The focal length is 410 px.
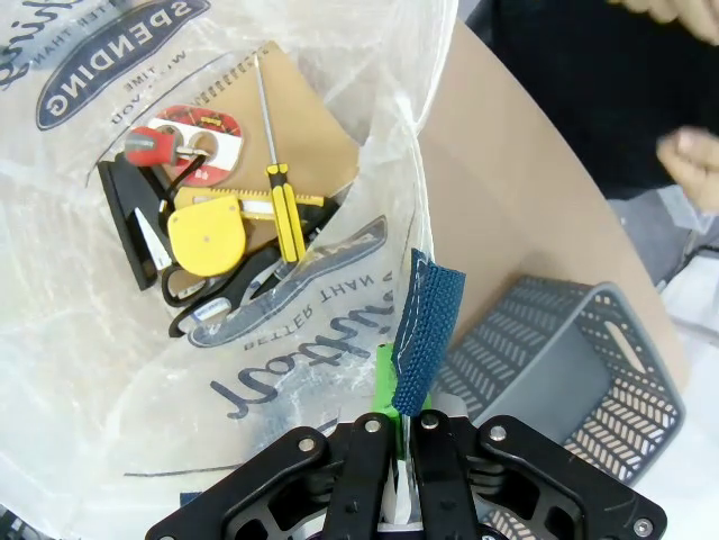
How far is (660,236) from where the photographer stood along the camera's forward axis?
1319 mm

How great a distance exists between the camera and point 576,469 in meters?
0.08

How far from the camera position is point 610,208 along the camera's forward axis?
0.41 m

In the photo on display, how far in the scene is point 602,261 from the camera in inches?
16.36

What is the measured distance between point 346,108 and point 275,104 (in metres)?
0.07

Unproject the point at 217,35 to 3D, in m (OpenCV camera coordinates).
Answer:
(-0.142, -0.231, 0.326)

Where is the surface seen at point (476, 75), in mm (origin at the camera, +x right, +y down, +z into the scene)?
(108, -194, 351)

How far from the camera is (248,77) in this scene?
1.030 feet

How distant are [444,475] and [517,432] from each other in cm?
2.5

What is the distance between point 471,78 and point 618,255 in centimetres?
26.6

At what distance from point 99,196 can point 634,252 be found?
0.59 meters

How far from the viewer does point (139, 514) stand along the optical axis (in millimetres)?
355

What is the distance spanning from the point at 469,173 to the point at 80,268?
387 mm

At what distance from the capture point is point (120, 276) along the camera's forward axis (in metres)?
0.34

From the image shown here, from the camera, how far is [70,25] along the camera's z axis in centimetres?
29.9

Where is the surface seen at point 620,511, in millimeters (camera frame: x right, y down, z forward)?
(53, 49, 63)

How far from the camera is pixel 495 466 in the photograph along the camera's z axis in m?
0.09

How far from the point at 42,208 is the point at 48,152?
5.8 centimetres
